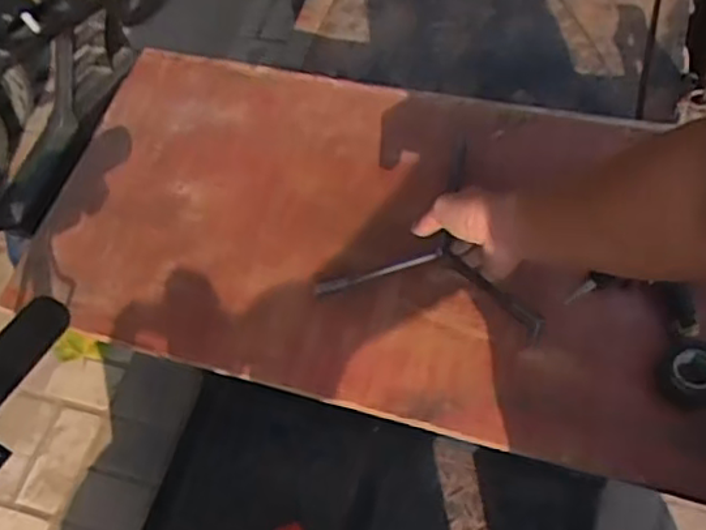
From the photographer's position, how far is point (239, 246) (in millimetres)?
829

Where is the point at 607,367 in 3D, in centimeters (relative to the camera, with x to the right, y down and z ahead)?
(23.4, 9.4, 69.6)

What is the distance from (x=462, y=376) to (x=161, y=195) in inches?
15.85

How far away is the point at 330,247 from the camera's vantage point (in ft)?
2.719

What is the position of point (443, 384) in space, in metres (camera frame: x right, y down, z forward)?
(0.086, 0.113, 0.728)

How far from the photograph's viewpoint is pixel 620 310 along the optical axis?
0.715 m

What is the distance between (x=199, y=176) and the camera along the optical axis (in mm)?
883

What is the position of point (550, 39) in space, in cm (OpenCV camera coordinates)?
(27.6, -31.6, 106.8)

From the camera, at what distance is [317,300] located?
77.3 centimetres

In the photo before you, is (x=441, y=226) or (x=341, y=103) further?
(x=341, y=103)

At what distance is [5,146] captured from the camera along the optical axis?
163.3 cm

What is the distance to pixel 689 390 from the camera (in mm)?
683

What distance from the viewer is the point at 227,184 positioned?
0.868 metres

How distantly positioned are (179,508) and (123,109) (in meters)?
0.527

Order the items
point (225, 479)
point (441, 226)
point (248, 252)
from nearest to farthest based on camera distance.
1. point (441, 226)
2. point (248, 252)
3. point (225, 479)

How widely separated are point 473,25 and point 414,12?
88 millimetres

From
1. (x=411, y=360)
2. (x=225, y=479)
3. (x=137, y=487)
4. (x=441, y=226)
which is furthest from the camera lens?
(x=137, y=487)

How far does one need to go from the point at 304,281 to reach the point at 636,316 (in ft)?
1.065

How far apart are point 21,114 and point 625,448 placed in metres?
1.476

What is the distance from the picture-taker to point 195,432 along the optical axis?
1097mm

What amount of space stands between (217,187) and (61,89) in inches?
8.61

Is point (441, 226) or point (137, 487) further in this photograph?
point (137, 487)

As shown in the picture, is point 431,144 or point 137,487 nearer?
point 431,144
